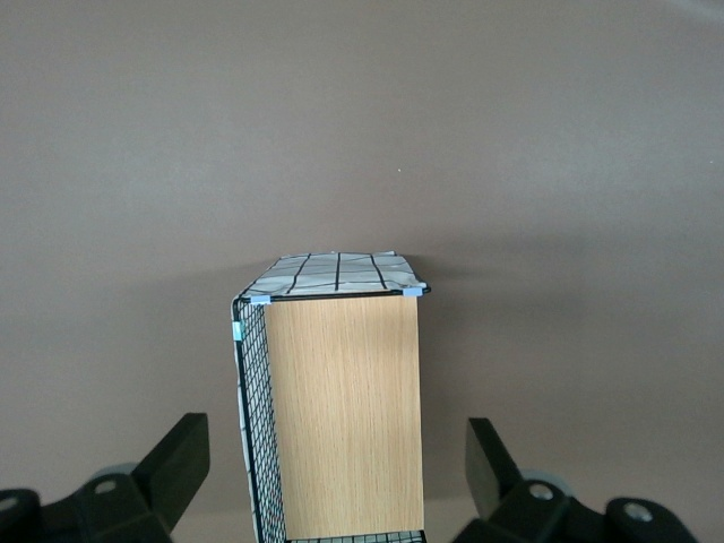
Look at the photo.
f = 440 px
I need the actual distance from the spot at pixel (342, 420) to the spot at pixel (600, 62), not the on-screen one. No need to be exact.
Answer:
About 0.51 m.
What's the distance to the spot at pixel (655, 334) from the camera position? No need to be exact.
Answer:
It's 0.58 m away.
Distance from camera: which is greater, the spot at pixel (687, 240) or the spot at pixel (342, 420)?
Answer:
The spot at pixel (687, 240) is more distant.
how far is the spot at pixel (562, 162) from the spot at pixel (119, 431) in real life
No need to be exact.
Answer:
Around 0.67 m.
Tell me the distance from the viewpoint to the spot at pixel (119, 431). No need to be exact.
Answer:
Roughly 0.58 m.
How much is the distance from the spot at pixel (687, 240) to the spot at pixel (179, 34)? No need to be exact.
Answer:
Just about 0.68 m.
